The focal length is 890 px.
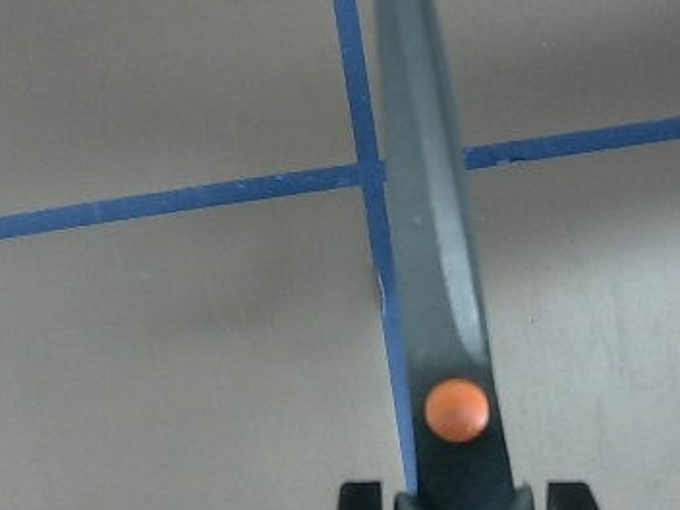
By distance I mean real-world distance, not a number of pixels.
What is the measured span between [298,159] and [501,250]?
0.102 meters

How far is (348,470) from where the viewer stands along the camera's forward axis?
419 millimetres

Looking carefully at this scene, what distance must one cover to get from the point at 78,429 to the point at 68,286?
0.066 meters

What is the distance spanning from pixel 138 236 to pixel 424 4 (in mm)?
284

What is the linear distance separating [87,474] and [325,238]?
15.5 centimetres

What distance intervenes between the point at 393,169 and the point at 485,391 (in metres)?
0.040

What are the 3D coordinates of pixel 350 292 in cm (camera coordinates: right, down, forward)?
(0.5, 1.7, 41.1)

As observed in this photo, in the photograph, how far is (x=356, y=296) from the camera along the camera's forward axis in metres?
0.412

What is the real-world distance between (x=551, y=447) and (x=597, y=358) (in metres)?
0.048

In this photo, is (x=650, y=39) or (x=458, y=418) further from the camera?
(x=650, y=39)

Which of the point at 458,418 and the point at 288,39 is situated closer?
the point at 458,418

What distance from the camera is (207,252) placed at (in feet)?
1.344

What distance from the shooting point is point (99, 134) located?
404 mm

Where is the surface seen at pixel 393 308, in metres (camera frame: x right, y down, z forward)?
(0.025, 0.025, 0.412)

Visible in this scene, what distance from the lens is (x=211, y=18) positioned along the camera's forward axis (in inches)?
15.73

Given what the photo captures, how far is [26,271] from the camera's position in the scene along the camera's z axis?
1.346 feet

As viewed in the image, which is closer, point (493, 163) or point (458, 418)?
point (458, 418)

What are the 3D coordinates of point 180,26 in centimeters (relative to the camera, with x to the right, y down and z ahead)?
(-6.9, -10.0, 40.0)

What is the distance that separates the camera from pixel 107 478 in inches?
16.49

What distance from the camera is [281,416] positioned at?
0.416m

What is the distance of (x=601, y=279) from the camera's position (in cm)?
41.1
